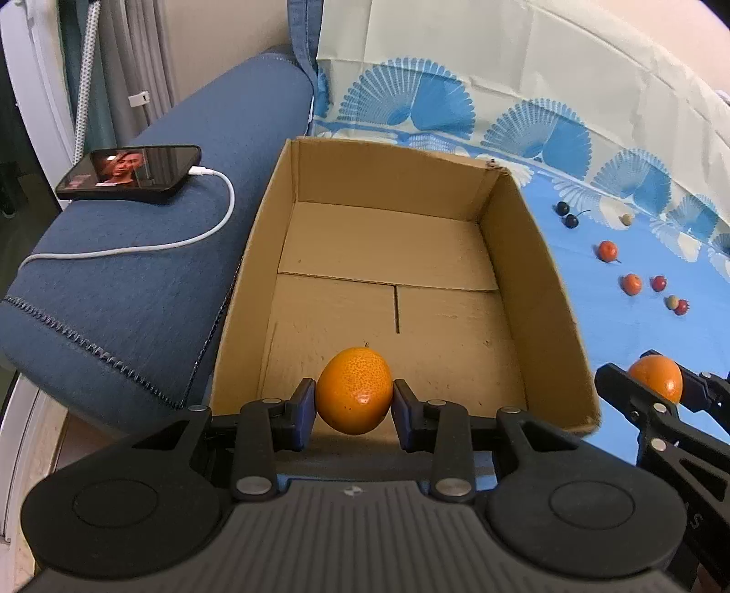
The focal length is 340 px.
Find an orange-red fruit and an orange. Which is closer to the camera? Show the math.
Orange-red fruit: pixel (629, 283), depth ~ 45.1 cm
Orange: pixel (353, 394), depth ~ 13.0 cm
Depths: 13.0 < 45.1
Closer to the camera: orange
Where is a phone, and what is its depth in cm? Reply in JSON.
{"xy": [143, 174], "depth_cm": 25.2}
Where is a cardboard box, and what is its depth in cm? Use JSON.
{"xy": [416, 256], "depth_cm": 41.9}
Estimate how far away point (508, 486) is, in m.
0.056
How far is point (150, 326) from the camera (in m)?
0.224
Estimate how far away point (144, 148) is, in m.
0.276
